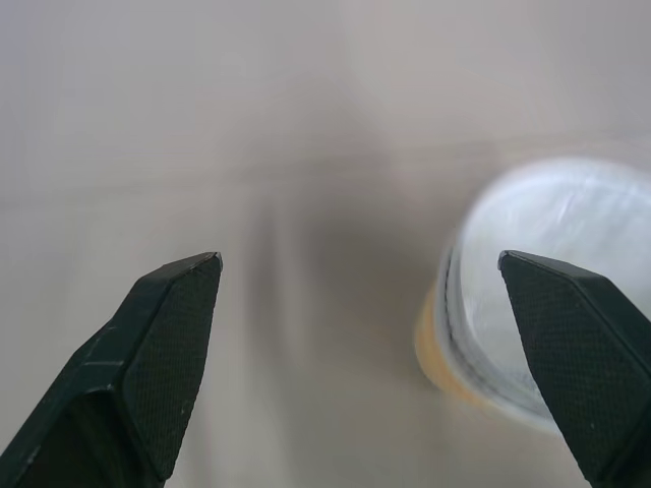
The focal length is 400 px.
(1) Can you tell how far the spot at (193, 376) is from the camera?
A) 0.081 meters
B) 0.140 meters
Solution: A
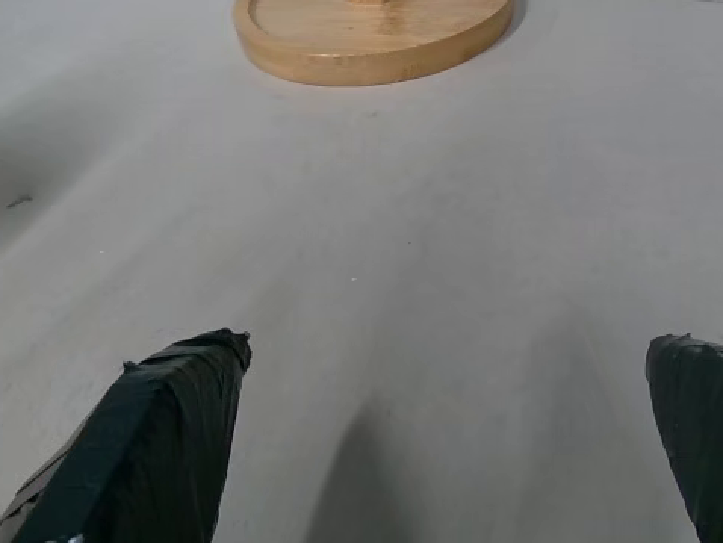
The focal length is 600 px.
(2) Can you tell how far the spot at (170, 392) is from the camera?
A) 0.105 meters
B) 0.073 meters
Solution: B
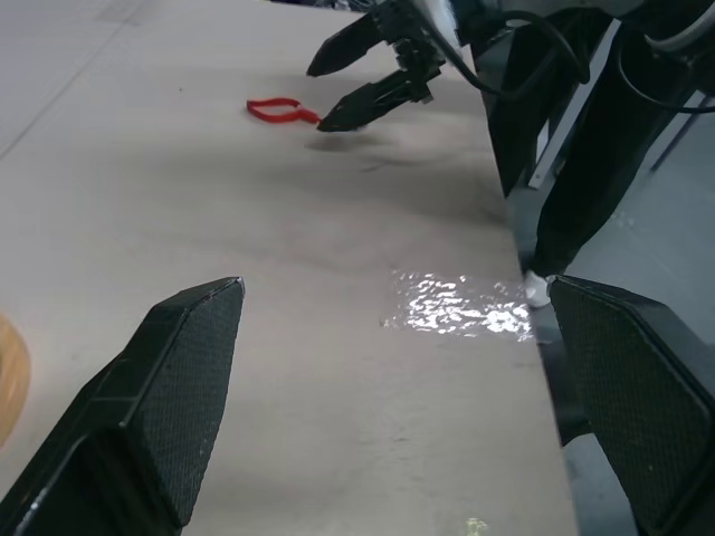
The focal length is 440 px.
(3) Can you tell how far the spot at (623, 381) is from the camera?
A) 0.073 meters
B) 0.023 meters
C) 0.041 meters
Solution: A
